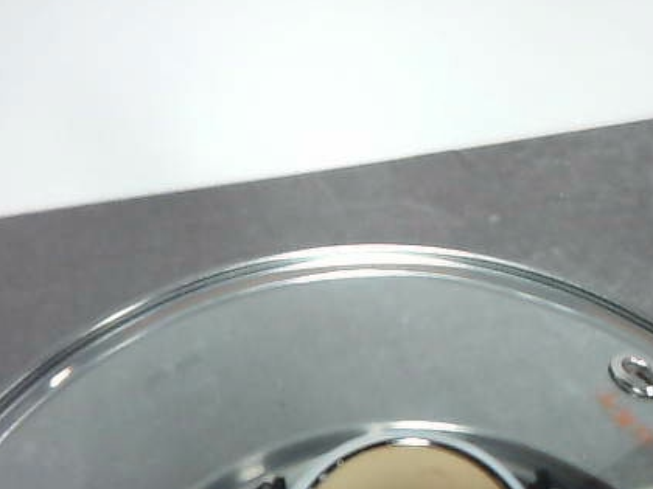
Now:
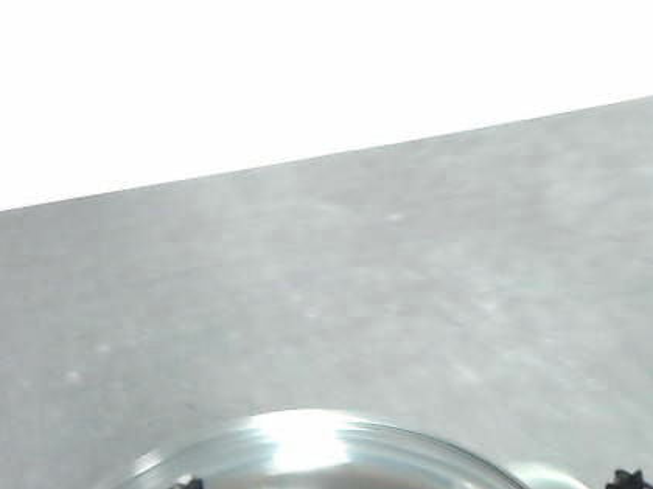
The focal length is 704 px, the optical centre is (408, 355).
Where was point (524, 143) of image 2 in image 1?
[630, 146]
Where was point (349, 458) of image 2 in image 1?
hidden
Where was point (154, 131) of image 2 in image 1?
[256, 126]
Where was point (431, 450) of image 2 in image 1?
hidden
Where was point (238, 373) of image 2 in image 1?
[332, 373]
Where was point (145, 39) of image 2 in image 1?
[252, 33]
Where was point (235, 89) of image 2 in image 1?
[337, 85]
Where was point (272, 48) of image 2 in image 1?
[377, 44]
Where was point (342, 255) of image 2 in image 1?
hidden
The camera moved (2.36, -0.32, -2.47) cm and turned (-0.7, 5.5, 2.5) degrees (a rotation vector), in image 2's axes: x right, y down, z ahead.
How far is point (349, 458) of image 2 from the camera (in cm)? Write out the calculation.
Match in image 1: hidden, so can't triangulate
Depth by eye ≈ 32.9 cm
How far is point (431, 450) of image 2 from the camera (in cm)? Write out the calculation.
Match in image 1: hidden, so can't triangulate
Depth by eye ≈ 32.6 cm
